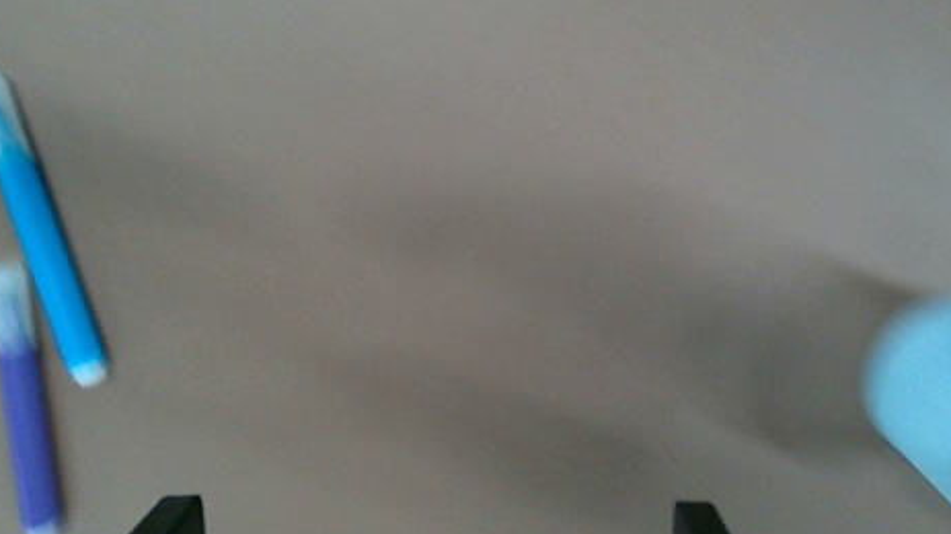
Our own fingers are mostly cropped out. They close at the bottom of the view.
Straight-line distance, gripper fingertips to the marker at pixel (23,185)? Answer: 10.2 inches from the fingertips.
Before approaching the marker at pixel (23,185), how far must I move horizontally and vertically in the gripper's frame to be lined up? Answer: It's 7.3 inches left and 2.3 inches up.
